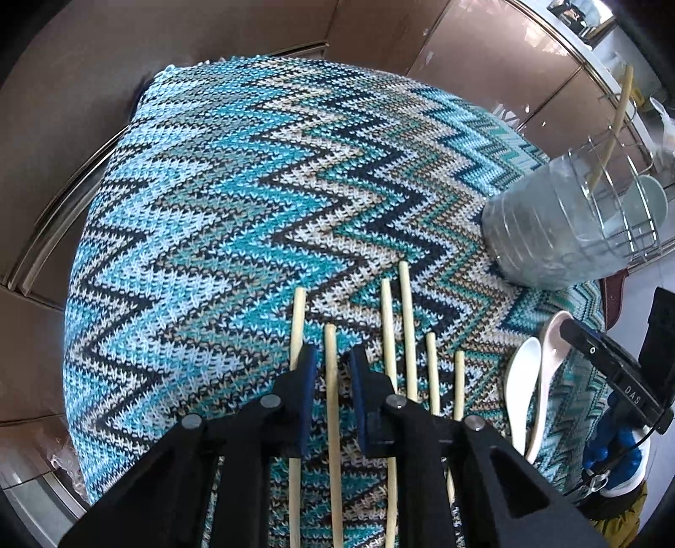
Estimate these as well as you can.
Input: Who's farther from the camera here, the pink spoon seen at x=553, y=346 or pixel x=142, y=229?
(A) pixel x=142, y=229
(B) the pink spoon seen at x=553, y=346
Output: B
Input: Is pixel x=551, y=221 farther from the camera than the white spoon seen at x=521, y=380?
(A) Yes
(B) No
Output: B
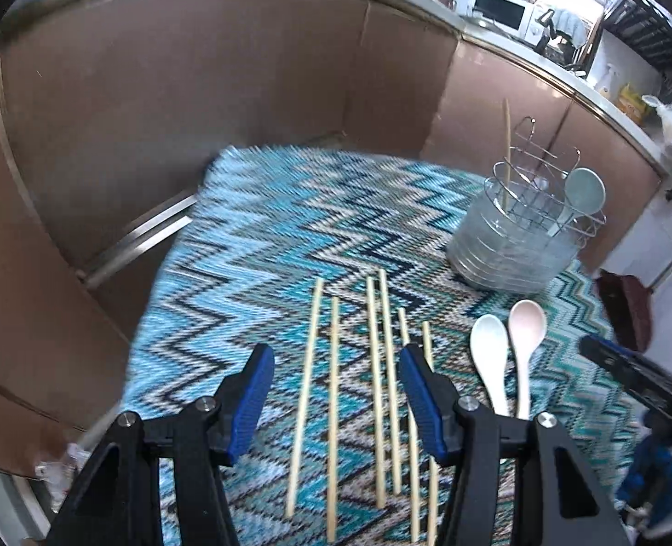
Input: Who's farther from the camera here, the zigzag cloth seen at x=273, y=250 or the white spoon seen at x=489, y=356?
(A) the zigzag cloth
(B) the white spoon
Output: A
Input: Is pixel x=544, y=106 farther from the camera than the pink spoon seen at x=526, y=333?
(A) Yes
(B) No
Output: A
